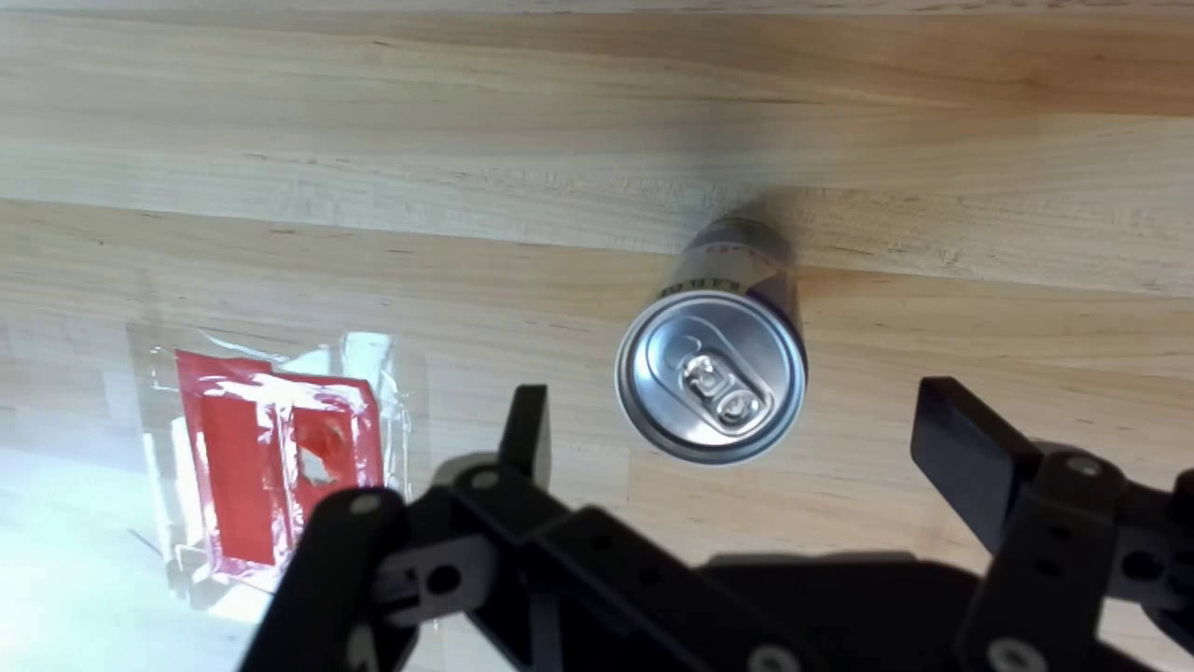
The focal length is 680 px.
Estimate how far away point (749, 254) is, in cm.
22.5
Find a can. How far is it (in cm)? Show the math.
Position in the image: (711, 376)
Opposite edges: (657, 297), (802, 400)
Apparent span = √((802 − 657)² + (400 − 297)²) = 178 px
Physical span ≈ 4.8 cm
Distance from the camera = focal length × physical span ÷ apparent span = 680 × 4.8 ÷ 178 = 18.3 cm
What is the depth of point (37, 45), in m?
0.368
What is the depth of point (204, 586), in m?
0.450
